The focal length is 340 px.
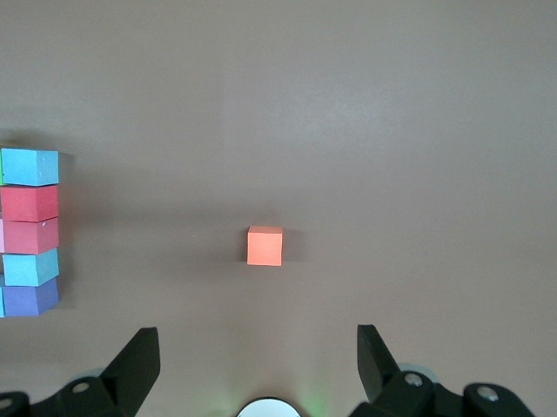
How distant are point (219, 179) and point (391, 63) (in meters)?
0.381

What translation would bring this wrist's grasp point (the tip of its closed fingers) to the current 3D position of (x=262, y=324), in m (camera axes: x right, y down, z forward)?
(-0.027, 0.176, 0.528)

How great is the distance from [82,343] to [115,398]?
71.7 cm

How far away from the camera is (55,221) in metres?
0.645

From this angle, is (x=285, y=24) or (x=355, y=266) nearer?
(x=285, y=24)

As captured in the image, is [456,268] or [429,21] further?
[456,268]

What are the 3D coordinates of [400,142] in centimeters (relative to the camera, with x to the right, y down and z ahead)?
(22.7, -12.7, 63.4)

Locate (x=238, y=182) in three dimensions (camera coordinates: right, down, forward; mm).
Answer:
(-81, -52, 644)

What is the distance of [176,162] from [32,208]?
0.851ft

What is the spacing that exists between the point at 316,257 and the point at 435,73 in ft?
1.346

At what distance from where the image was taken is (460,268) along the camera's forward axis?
67.5 cm

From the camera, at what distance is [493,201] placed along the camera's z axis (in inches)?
25.70

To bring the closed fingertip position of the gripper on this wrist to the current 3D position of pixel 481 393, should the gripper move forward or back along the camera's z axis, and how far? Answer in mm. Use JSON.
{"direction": "back", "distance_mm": 69}

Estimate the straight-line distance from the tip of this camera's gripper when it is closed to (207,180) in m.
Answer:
0.509

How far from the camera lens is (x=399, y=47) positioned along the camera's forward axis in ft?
1.987

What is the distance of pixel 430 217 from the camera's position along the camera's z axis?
2.157ft

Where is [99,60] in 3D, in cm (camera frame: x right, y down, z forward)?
(-32.8, -27.1, 60.4)

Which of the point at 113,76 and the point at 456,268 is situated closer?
the point at 113,76

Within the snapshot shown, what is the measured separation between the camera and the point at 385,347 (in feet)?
0.424

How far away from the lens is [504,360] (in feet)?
2.327

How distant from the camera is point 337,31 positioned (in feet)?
1.971

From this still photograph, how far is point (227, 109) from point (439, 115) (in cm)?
39.4

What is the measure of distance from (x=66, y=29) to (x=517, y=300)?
1012 mm

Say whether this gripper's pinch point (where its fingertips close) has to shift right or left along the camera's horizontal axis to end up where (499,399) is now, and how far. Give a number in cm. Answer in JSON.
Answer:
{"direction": "right", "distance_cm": 7.1}

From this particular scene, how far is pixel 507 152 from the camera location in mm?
637
